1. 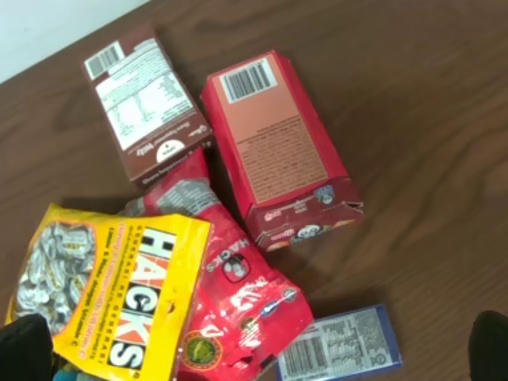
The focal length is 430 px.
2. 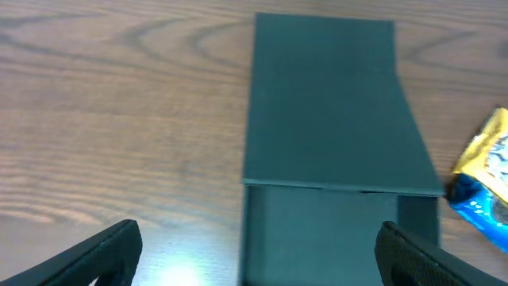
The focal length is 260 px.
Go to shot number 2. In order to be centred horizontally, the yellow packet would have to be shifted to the left.
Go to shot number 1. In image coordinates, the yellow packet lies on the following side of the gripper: left.
